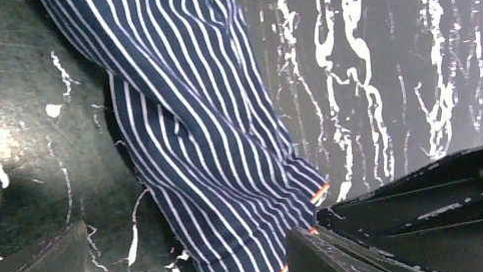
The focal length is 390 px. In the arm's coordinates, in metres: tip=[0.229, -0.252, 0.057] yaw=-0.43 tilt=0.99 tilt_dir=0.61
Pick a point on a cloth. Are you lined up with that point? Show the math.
Cloth: at (147, 8)
Going straight down, the gripper lands at: (128, 220)
Offset right in the image ~ -0.004 m
Offset up in the image ~ 0.091 m
Image right, in the arm's axes = (cos(yaw), sin(yaw)) = (cos(-0.43), sin(-0.43)) = (0.909, -0.417)
Image up, in the arm's axes = (-sin(yaw), cos(yaw)) = (0.417, 0.909)
Move = offset right * image right + offset up * image up = -0.004 * (0.909, -0.417) + 0.091 * (0.417, 0.909) = (0.034, 0.084) m
Goal = tip + move = (0.229, -0.252) + (0.034, 0.084) = (0.263, -0.168) m
Length of the move = sqrt(0.034**2 + 0.084**2) = 0.091 m
Lined up (within 0.02 m)? 0.091 >= 0.02, so no
